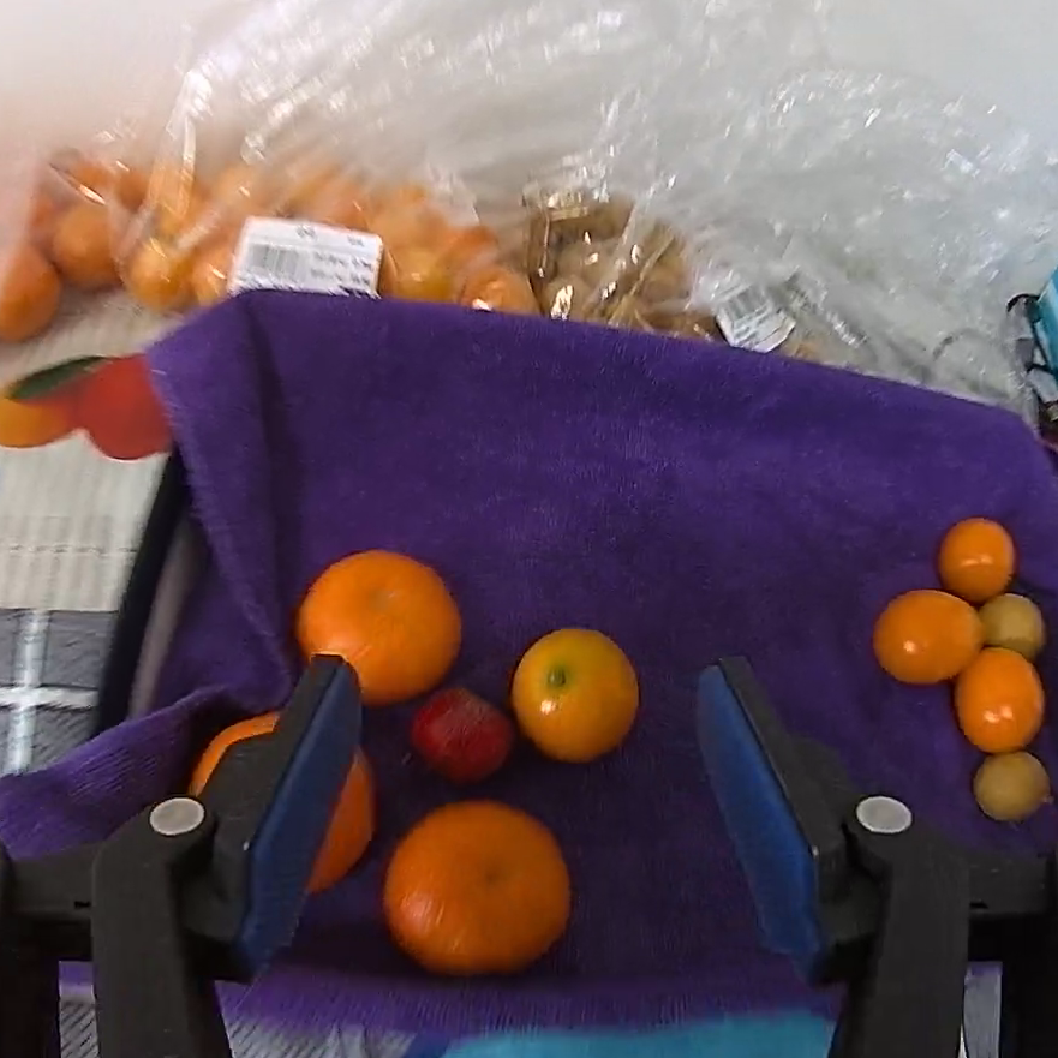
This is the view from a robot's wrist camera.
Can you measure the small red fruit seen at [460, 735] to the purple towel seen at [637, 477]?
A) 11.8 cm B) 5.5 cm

A)

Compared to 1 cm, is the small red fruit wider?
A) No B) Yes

B)

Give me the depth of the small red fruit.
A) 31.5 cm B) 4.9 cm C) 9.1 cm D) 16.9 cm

D)

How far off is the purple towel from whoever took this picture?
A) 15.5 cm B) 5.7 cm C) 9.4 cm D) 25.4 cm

D)

